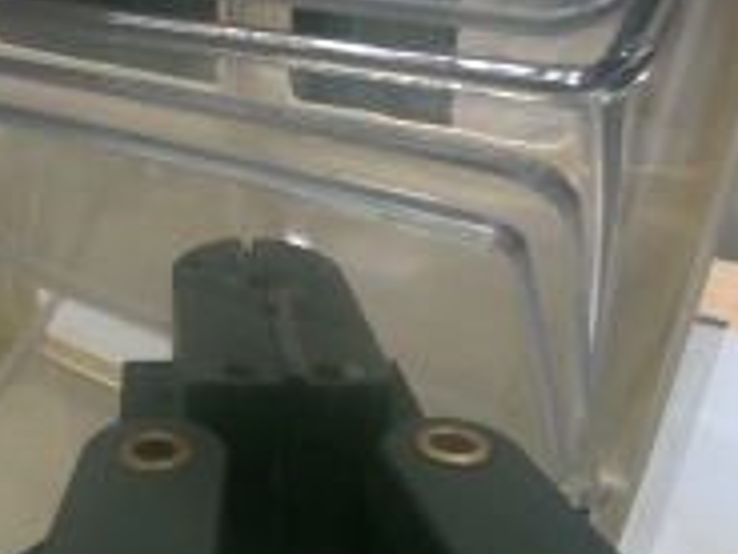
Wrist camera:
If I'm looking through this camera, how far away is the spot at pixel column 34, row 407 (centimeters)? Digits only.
33.3
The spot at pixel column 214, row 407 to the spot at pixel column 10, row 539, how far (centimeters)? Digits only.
23.0
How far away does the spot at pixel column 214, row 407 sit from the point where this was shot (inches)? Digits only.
3.4
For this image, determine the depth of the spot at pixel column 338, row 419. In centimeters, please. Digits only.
8.8
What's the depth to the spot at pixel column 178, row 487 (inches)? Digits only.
2.7
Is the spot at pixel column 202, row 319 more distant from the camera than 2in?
yes
